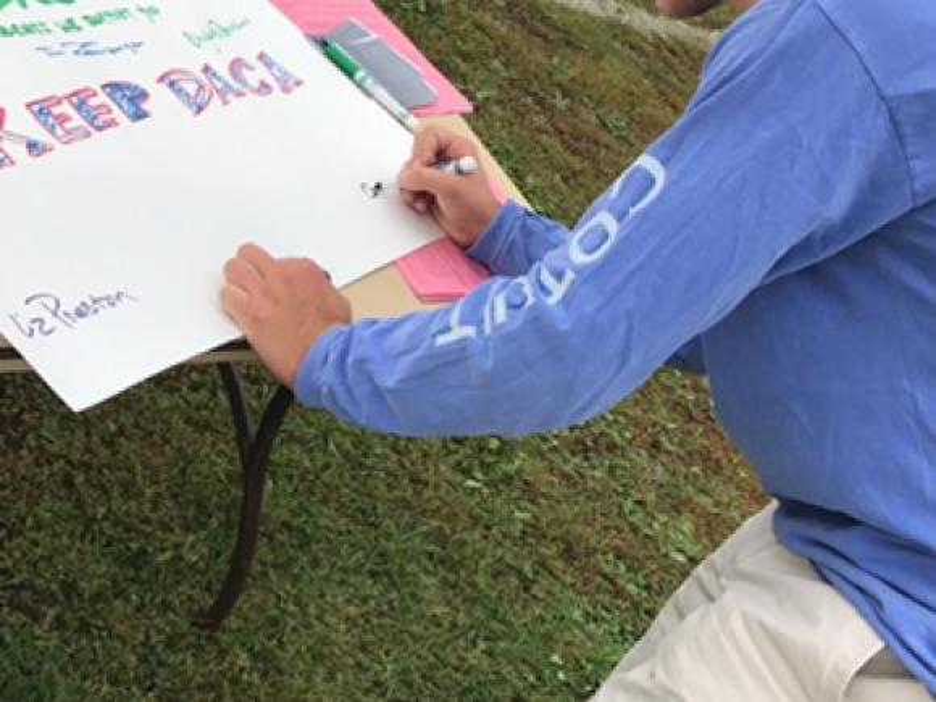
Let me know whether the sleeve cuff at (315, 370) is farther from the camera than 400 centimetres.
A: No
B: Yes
A
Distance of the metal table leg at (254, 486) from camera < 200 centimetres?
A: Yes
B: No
B
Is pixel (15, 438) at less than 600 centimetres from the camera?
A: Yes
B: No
A
